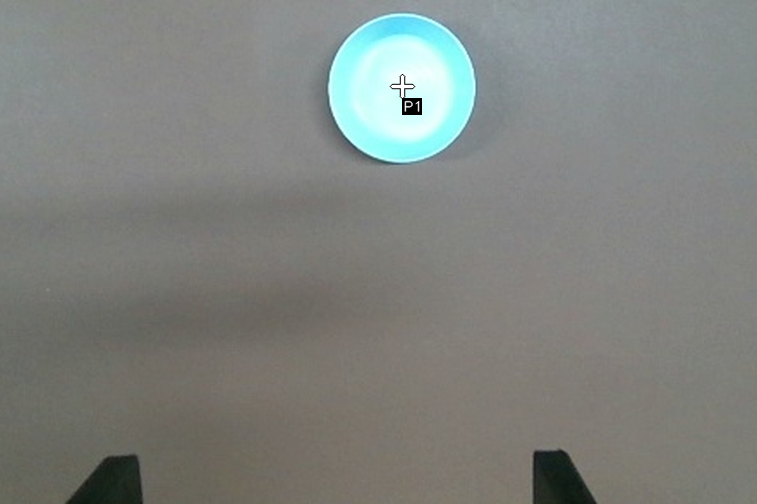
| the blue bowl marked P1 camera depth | 57.7 centimeters |
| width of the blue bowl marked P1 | 12.4 centimeters |
